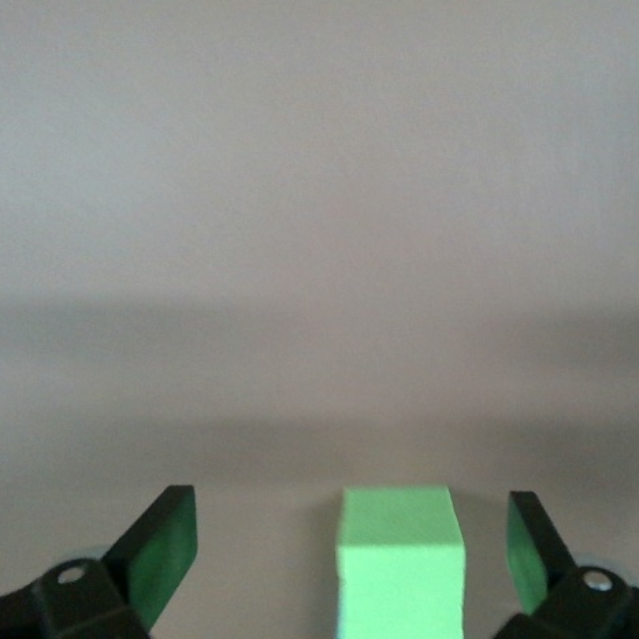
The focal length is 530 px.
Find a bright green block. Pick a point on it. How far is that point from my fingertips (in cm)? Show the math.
Where the fingertips would meet: pixel (352, 516), depth: about 16.4 cm
Bright green block: pixel (401, 556), depth: about 24.9 cm
Ahead = object depth - fingertip depth = 24.9 - 16.4 = 8.5 cm
Right of the fingertips: about 1.8 cm
Down from the fingertips: about 5.1 cm
Total distance = sqrt(ahead^2 + right^2 + down^2) = sqrt(8.5^2 + 1.8^2 + 5.1^2) = 10.1 cm
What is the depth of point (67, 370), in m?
0.292
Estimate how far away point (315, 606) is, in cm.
31.5
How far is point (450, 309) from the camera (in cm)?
29.3
